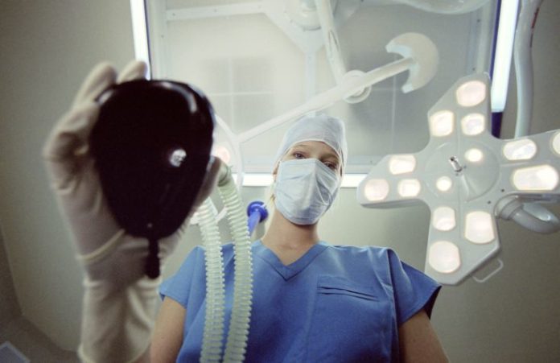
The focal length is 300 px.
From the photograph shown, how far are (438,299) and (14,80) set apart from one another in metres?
1.77

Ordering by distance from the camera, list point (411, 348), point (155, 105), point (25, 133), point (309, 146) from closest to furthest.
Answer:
point (155, 105)
point (411, 348)
point (309, 146)
point (25, 133)

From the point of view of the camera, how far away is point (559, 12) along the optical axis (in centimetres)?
101

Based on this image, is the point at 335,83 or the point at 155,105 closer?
the point at 155,105

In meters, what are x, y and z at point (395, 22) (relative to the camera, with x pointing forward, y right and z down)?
(1.12, 0.43, -0.59)

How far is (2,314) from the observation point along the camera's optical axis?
113 centimetres

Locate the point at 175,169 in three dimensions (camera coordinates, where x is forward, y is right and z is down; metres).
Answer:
(0.37, -0.13, -0.01)

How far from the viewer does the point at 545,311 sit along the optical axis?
1071 millimetres

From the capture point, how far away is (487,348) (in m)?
1.10

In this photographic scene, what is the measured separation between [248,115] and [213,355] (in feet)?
2.93

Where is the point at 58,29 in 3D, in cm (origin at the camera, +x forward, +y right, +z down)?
(113, -82, -56)

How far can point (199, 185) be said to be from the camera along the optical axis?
394mm

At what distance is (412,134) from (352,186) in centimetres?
31

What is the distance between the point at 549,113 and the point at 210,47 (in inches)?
49.2

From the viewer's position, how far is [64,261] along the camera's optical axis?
1.21 m

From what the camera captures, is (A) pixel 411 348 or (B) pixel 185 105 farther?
(A) pixel 411 348

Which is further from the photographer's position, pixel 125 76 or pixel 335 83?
pixel 335 83

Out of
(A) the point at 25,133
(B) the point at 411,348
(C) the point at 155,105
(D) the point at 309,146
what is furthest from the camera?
(A) the point at 25,133

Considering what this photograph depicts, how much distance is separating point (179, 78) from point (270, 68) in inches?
15.2

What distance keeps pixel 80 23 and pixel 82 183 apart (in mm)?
1077

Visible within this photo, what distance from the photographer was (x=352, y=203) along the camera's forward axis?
118 centimetres

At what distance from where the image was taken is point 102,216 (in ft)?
1.30

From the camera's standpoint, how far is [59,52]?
114 cm
